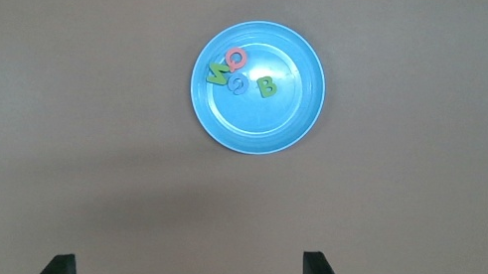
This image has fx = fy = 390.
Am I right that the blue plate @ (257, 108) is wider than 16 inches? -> No
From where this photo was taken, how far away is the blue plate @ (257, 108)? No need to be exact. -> 0.59 meters
